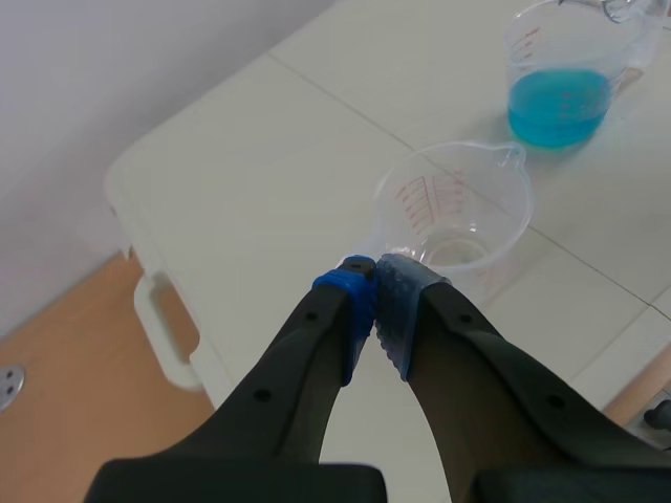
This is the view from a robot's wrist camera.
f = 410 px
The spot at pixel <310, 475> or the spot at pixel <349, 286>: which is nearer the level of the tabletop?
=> The spot at pixel <349, 286>
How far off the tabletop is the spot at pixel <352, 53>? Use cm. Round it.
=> About 0 cm
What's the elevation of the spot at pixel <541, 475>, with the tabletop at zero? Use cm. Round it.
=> About 24 cm
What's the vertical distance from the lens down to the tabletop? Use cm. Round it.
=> About 29 cm
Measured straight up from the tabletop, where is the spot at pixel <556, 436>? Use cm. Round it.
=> About 23 cm
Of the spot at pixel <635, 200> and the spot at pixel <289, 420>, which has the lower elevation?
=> The spot at pixel <635, 200>
